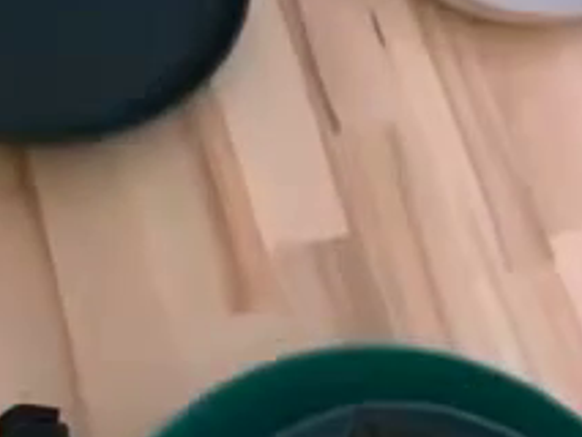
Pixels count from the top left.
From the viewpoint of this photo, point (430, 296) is 0.420 meters away.
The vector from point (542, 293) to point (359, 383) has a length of 0.135 meters.
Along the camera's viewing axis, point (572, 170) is 0.472 meters out.
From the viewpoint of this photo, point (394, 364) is 0.349 meters away.
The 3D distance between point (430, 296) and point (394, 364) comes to 0.077 meters.
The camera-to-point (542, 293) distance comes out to 0.440 meters.
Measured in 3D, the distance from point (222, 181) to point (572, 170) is 0.181 meters.
